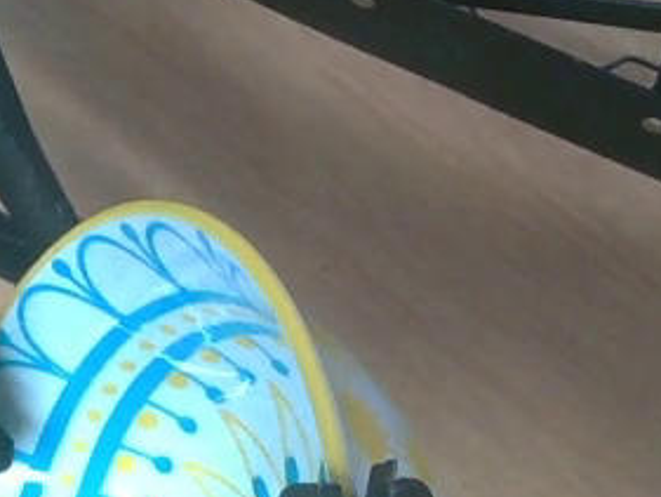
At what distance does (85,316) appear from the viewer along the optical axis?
0.167m

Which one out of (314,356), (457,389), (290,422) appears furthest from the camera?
(457,389)

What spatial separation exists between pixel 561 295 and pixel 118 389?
0.181m

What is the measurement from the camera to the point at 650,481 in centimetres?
29.9

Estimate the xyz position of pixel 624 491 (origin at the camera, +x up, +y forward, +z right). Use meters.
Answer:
(-0.077, 0.298, 0.094)

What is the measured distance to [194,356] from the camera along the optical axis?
16.7 centimetres

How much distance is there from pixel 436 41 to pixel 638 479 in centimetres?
15.4

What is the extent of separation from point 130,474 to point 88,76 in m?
0.180

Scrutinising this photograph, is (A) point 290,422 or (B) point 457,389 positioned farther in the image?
(B) point 457,389

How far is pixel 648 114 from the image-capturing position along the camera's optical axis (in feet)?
0.873

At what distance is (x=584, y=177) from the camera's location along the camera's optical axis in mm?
322

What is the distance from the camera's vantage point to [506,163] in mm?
322

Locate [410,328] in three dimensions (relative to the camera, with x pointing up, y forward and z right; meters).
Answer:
(-0.026, 0.306, 0.026)

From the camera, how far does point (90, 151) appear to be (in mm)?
315

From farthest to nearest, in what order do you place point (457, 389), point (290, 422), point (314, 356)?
point (457, 389)
point (290, 422)
point (314, 356)

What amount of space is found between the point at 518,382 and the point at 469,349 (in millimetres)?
19

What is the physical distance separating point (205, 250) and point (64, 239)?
0.034 m

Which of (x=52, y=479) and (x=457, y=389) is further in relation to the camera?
(x=457, y=389)

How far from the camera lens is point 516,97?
29.2 cm

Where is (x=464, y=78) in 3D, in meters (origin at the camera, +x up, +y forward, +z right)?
(0.055, 0.296, 0.043)

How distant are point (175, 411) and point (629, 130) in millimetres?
173

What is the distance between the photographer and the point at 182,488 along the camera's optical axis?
0.178m
